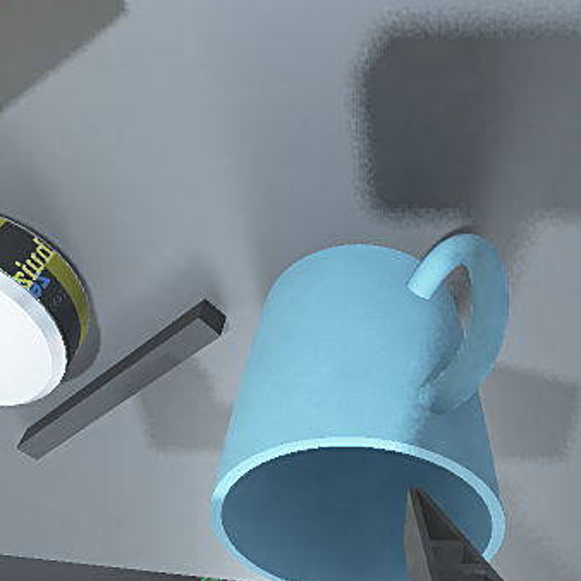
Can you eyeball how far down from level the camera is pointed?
52°
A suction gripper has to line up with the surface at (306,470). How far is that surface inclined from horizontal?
89°
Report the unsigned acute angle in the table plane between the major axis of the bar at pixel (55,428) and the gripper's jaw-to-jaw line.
41°
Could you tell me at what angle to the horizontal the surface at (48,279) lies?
90°
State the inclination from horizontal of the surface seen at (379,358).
89°
